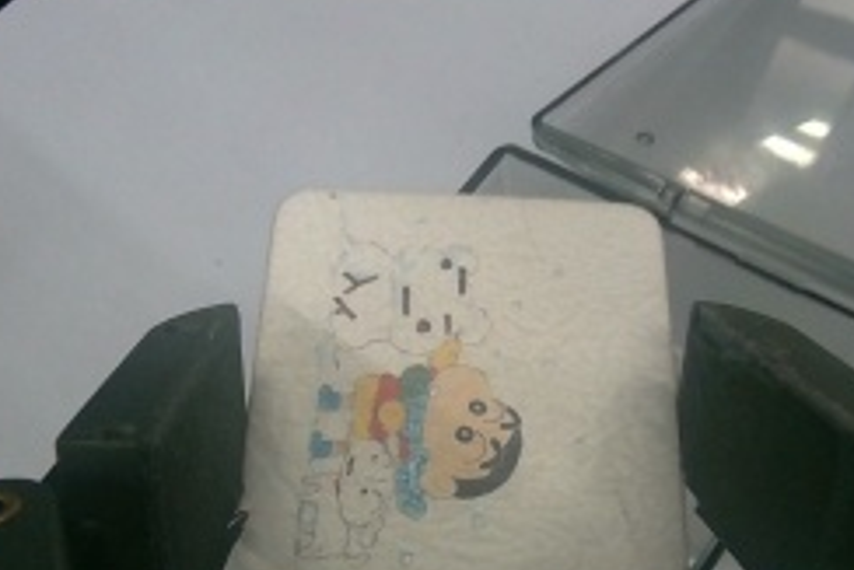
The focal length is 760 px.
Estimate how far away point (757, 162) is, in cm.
17.0
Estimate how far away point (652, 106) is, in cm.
18.3
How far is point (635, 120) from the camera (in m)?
0.182
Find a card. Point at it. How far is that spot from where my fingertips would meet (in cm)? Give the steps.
Where the fingertips would meet: at (468, 411), depth: about 11.2 cm
Card: at (463, 442), depth: about 8.7 cm
Ahead = object depth - fingertip depth = 8.7 - 11.2 = -2.5 cm
Right of the fingertips: about -0.2 cm
Down from the fingertips: about 0.2 cm
Total distance = sqrt(ahead^2 + right^2 + down^2) = sqrt((-2.5)^2 + (-0.2)^2 + 0.2^2) = 2.5 cm
